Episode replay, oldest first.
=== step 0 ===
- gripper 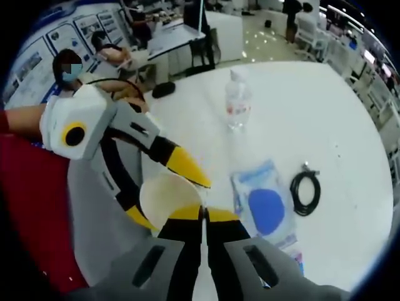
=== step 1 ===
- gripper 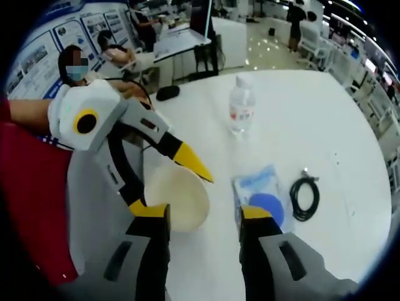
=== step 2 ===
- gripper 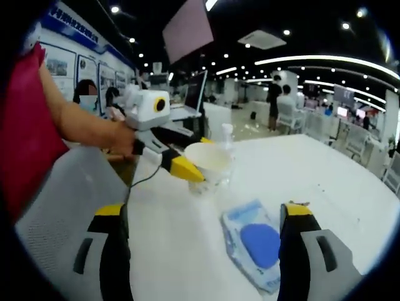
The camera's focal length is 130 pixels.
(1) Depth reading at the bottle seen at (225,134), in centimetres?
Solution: 34.5 centimeters.
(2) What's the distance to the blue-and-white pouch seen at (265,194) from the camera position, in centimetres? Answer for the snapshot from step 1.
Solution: 26.4 centimeters.
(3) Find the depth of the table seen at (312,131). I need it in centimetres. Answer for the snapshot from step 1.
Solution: 32.8 centimeters.
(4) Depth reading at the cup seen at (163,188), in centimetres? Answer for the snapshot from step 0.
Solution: 12.4 centimeters.
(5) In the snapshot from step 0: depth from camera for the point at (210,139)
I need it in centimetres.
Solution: 35.7 centimeters.
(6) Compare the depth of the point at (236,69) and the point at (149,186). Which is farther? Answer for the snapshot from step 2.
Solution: The point at (236,69).
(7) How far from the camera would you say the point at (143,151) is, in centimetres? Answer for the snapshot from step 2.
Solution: 18.6 centimeters.
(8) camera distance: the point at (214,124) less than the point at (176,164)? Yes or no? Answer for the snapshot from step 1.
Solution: No.
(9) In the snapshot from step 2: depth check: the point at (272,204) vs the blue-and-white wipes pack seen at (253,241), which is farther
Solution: The point at (272,204).
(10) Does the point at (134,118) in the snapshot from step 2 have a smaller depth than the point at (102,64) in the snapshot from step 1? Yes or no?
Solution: Yes.
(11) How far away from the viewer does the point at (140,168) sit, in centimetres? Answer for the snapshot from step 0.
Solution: 36.0 centimeters.
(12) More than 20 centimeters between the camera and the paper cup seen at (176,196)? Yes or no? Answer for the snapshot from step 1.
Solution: No.
